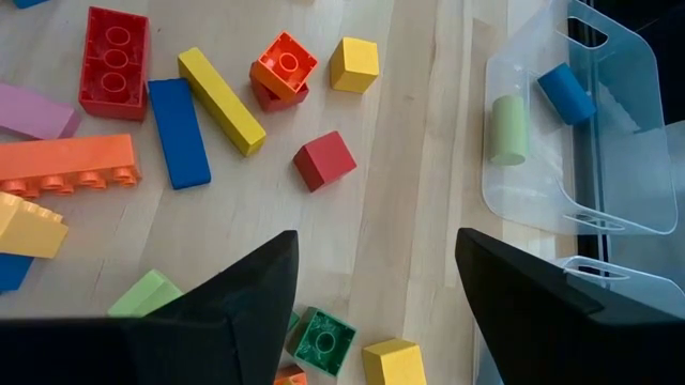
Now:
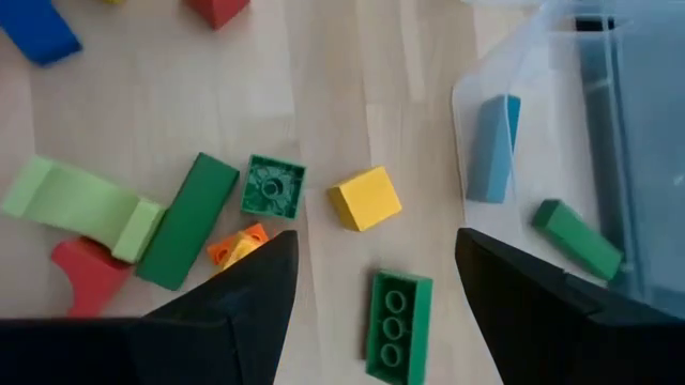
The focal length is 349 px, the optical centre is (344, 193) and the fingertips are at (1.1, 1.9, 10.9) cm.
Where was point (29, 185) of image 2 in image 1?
[139, 295]
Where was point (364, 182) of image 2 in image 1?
[401, 357]
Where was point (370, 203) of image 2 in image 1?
[402, 378]
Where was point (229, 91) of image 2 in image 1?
[307, 243]
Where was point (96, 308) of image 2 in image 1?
out of view
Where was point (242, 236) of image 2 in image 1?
[289, 381]
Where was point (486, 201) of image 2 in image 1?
out of view
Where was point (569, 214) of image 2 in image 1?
out of view
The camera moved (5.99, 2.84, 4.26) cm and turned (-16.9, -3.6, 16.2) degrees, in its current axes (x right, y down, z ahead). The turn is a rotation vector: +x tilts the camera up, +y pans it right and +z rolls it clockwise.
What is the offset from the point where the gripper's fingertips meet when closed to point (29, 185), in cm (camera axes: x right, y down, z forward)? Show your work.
Same point in image 1: (139, 295)
Lens distortion: small
Without the rotation = (139, 295) rotated by (16.9, 3.6, -16.2) degrees = (198, 234)
Disparity in x = 198 - 29 = 169 px
Pixels from centre = 198 - 344 = -146 px
Depth = (focal length * move right - pixels from centre * move ahead) / disparity = (349 * 5.99 - (-146) * 4.26) / 169 = (2090.51 - (-621.96)) / 169 = 2712.47 / 169 = 16.1 cm
Right of the camera: about -14.8 cm
Down from the camera: about -0.4 cm
Offset = (right, down, depth) - fingertips = (-14.8, -0.4, 16.1) - (1.1, 1.9, 10.9) = (-15.9, -2.3, 5.2) cm
Between the fingers? no
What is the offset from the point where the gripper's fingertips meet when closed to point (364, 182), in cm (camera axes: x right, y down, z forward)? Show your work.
Same point in image 1: (401, 357)
Lens distortion: small
Without the rotation = (401, 357) rotated by (16.9, 3.6, -16.2) degrees = (445, 223)
Disparity in x = 445 - 364 = 81 px
Pixels from centre = 445 - 344 = 101 px
Depth = (focal length * move right - pixels from centre * move ahead) / disparity = (349 * 5.99 - 101 * 4.26) / 81 = (2090.51 - 430.26) / 81 = 1660.25 / 81 = 20.5 cm
Right of the camera = (x - centre x) * depth / focal length = (364 - 344) * 20.5 / 349 = 1.2 cm
Down from the camera = (y - centre y) * depth / focal length = (182 - 193) * 20.5 / 349 = -0.6 cm
Offset = (right, down, depth) - fingertips = (1.2, -0.6, 20.5) - (1.1, 1.9, 10.9) = (0.1, -2.5, 9.6) cm
Between the fingers? no
